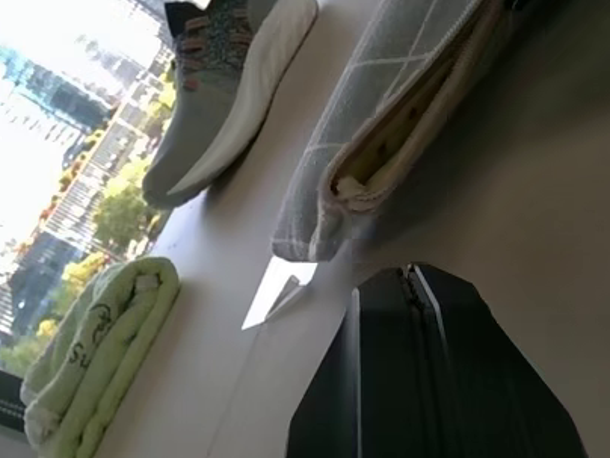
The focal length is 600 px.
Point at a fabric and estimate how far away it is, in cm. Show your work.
Pixel: (74, 389)
Endpoints: (40, 452), (142, 258)
Apparent span = sqrt((142 - 40)**2 + (452 - 258)**2) = 219 px
Actual span ~ 14.9 cm
Distance from the camera = focal length * actual span / apparent span = 600 * 14.9 / 219 = 40.8 cm
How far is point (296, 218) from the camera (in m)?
0.236
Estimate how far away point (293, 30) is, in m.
0.513
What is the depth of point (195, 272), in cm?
41.6
